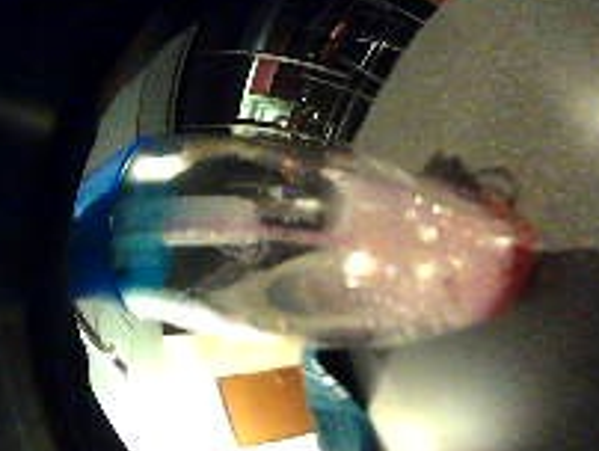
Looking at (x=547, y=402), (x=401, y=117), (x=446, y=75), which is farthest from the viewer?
(x=401, y=117)

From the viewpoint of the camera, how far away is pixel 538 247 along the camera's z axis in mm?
61

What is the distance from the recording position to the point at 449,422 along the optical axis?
9.2cm

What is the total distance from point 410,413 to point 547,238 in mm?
188

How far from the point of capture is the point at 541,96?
6.4cm

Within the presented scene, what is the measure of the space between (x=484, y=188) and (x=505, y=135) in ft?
0.116

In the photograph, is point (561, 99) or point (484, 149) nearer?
point (561, 99)

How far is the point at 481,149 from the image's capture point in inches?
4.10

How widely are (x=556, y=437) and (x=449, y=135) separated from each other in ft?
0.674

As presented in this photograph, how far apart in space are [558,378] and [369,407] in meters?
0.252

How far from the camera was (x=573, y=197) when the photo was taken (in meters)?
0.046

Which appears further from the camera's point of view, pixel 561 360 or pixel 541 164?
pixel 541 164

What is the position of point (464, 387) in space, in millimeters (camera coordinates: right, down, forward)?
(92, 101, 88)

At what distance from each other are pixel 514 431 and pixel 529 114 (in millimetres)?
184

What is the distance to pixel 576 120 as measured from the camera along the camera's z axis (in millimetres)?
45

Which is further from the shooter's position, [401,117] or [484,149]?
[401,117]

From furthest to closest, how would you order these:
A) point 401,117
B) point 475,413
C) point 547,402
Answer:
point 401,117
point 475,413
point 547,402

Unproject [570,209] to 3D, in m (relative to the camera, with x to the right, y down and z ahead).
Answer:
(0.108, -0.015, 0.047)

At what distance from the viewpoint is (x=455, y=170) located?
0.125m

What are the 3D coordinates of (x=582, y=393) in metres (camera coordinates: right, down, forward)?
(0.104, 0.066, 0.020)

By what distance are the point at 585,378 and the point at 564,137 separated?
115mm

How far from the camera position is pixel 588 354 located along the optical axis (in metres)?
0.024

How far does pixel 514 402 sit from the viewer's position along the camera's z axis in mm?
52
